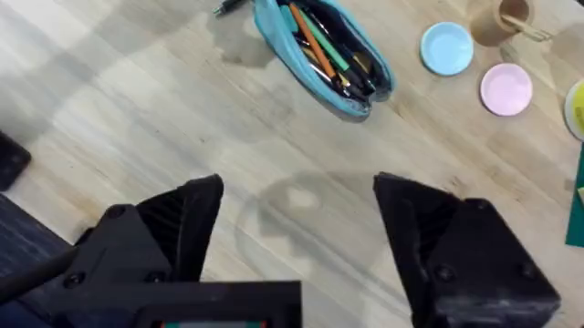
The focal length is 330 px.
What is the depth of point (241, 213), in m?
0.499
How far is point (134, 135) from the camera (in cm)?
49.3
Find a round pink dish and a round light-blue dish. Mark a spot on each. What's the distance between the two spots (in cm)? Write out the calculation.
Round pink dish: at (505, 85), depth ≈ 50.7 cm
Round light-blue dish: at (447, 48), depth ≈ 50.1 cm
Offset in the image plane ≈ 10.6 cm
Depth offset = 50.7 − 50.1 = 0.6 cm
Distance = √(offset in the image plane² + depth offset²) = √(10.6² + 0.6²) = 10.6 cm
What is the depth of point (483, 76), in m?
0.512
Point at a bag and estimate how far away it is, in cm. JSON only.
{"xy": [275, 18], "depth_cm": 43.6}
